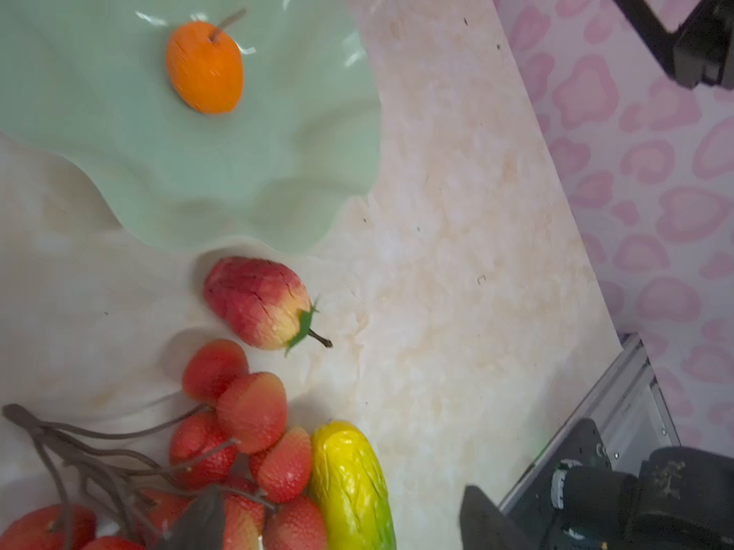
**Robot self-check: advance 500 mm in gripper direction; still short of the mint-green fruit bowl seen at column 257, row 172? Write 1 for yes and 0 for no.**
0

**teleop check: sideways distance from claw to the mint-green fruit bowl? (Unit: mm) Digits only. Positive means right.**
-59

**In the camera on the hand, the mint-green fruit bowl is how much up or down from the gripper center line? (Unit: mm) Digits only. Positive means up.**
56

